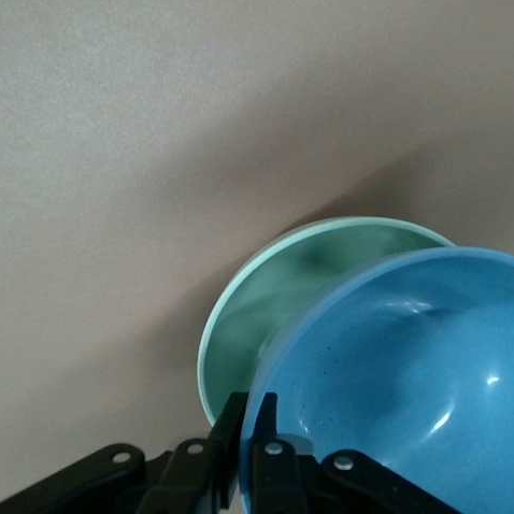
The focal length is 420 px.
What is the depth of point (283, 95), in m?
0.192
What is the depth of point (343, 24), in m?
0.185
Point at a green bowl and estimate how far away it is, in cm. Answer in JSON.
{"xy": [282, 298], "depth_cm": 20.0}
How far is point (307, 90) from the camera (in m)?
0.193
